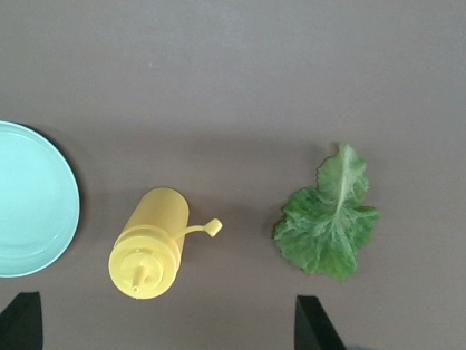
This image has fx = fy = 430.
(1) In a swap of the yellow plastic squeeze bottle at pixel (145,259) and the lettuce leaf, is the yellow plastic squeeze bottle at pixel (145,259)'s trip across the image toward the left or right? Answer in JSON.
Solution: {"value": "right"}
(2) Facing the camera, which way do I nudge the yellow plastic squeeze bottle at pixel (145,259) so it gets nearer the lettuce leaf, my right or left? Answer in JSON.
Solution: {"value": "left"}
